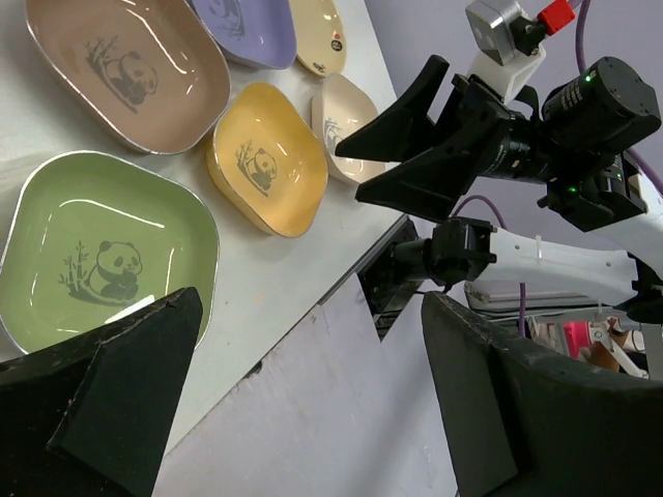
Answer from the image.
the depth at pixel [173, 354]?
I'd estimate 126mm.

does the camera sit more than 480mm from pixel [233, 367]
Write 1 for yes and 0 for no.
0

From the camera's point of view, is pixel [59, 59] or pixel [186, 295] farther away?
The farther one is pixel [59, 59].

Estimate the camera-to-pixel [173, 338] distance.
126mm, roughly.

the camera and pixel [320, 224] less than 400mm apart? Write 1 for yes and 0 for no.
0

